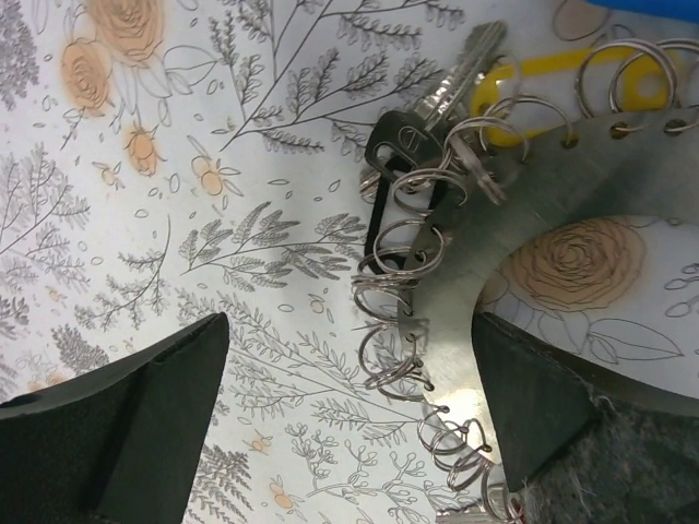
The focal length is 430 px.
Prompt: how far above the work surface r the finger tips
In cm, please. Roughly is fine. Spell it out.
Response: two centimetres

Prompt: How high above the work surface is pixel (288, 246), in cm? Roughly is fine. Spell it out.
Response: zero centimetres

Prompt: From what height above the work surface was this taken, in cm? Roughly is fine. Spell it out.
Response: thirteen centimetres

